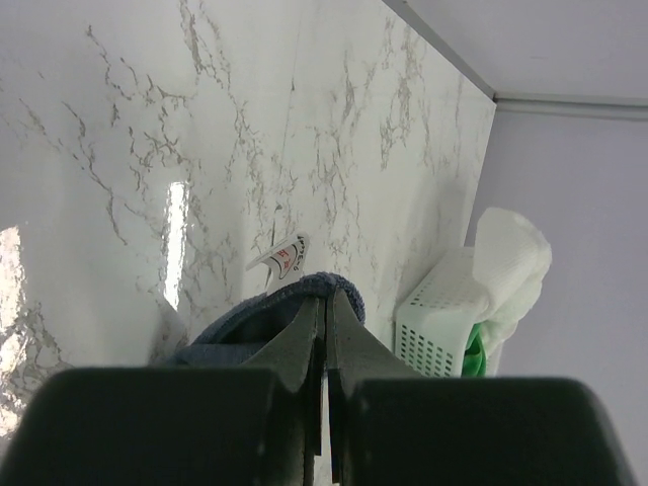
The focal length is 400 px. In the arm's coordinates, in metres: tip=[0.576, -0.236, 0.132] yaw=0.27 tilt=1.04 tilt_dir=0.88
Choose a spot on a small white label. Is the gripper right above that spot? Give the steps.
Small white label: pixel (285, 258)
Spot straight below the gripper: (151, 234)
Gap right in the picture ≈ 0.105 m
Gap up in the picture ≈ -0.051 m
Picture right, in the arm's axes = (cos(yaw), sin(yaw)) = (cos(0.27), sin(0.27)) = (0.964, 0.267)
Picture up, in the arm's axes = (-sin(yaw), cos(yaw)) = (-0.267, 0.964)
Move = gap right × picture right + gap up × picture up = 0.105 × (0.964, 0.267) + (-0.051) × (-0.267, 0.964) = (0.115, -0.021) m
Target = tip + move = (0.576, -0.236) + (0.115, -0.021) = (0.691, -0.257) m
Distance to move = √(0.115² + (-0.021)²) = 0.117 m
Lined up (within 0.02 m)? 0.117 ≥ 0.02, so no
